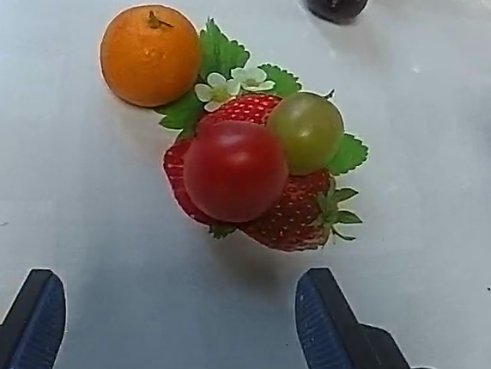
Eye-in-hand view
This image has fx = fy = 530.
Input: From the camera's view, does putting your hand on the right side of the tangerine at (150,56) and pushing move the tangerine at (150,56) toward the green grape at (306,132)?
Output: No
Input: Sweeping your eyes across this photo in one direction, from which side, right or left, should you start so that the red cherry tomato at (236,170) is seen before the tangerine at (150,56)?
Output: Right
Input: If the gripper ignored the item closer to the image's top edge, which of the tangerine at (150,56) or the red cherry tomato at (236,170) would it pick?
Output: The red cherry tomato
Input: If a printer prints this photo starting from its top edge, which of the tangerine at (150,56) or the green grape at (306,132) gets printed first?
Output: The tangerine
